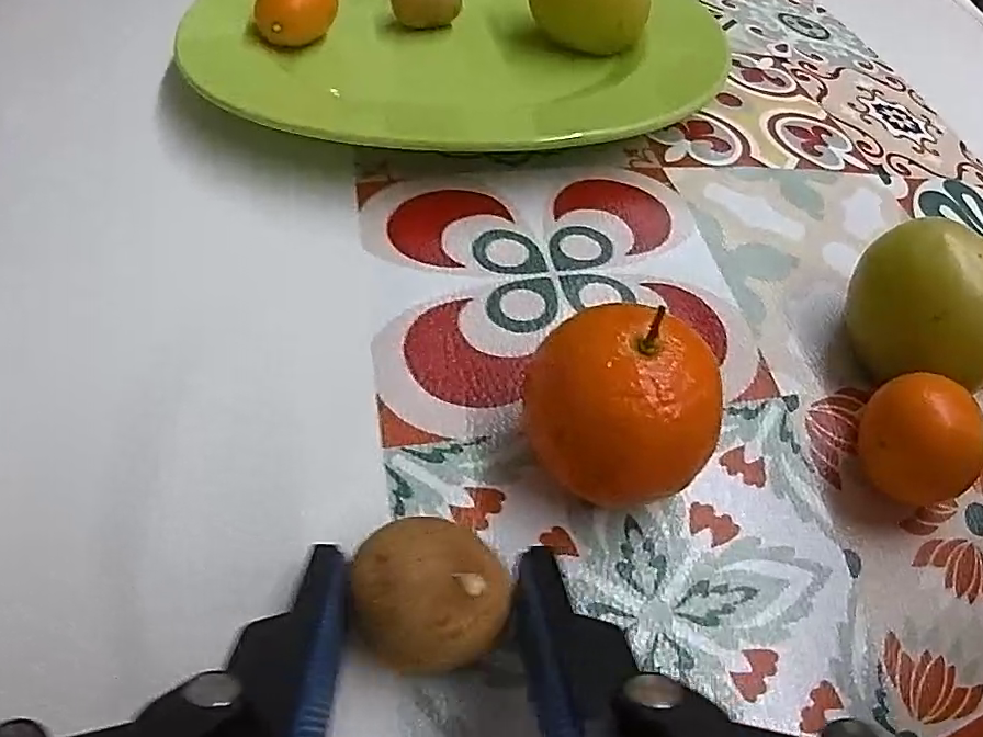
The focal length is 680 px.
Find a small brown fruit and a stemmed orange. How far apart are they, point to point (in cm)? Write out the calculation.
Small brown fruit: pixel (431, 610), depth ≈ 10.1 cm
Stemmed orange: pixel (623, 405), depth ≈ 11.4 cm
Offset in the image plane ≈ 4.6 cm
Depth offset = 11.4 − 10.1 = 1.3 cm
Straight-line distance = √(offset in the image plane² + depth offset²) = √(4.6² + 1.3²) = 4.8 cm
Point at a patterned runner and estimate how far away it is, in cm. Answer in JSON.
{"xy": [659, 582], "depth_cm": 12.7}
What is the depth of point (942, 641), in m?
0.114
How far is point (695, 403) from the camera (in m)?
0.116
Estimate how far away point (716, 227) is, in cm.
18.6
